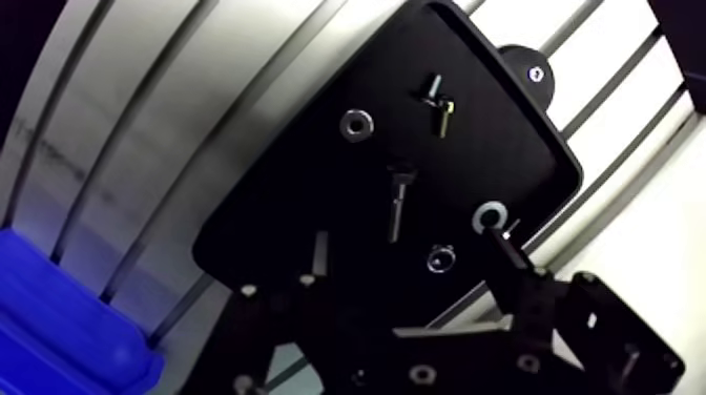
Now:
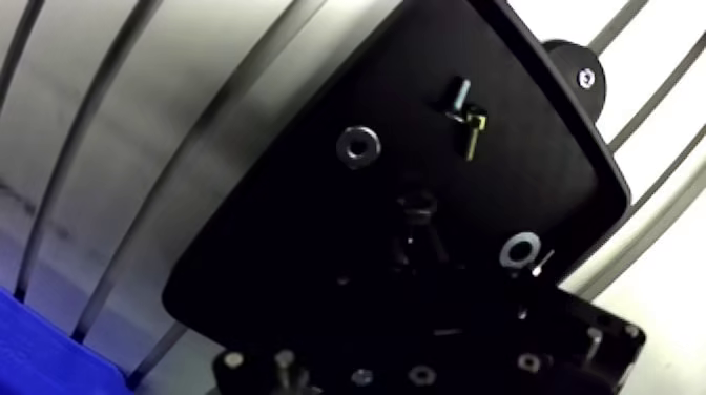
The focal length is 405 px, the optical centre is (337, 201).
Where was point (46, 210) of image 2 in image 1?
[93, 179]
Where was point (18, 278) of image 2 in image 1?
[57, 241]
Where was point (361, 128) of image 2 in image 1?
[359, 111]
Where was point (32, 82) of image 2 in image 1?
[95, 67]
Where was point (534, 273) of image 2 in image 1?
[502, 238]
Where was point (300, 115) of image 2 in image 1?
[314, 98]
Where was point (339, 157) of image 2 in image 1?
[342, 133]
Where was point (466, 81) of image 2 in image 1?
[438, 75]
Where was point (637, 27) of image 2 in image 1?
[582, 34]
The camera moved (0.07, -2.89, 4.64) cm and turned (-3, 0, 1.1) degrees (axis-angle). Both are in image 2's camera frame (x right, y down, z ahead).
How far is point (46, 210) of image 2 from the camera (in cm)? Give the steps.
In image 1: (93, 179)
Lens distortion: too large to triangulate
Depth ~ 17.4 cm
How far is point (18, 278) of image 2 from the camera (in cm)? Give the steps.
In image 1: (57, 241)
Lens distortion: too large to triangulate
Depth ~ 19.4 cm
